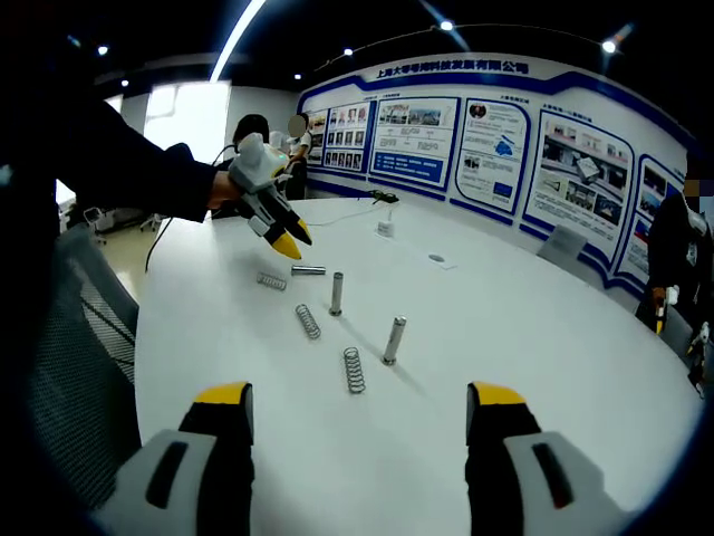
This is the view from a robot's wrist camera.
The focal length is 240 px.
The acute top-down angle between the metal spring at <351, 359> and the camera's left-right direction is 82 degrees.
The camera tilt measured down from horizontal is 25 degrees.
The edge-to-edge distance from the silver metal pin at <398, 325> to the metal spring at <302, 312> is 7.3 centimetres.
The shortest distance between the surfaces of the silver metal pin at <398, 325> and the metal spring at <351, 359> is 2.6 centimetres.
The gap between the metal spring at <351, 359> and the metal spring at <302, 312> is 3.6 centimetres.
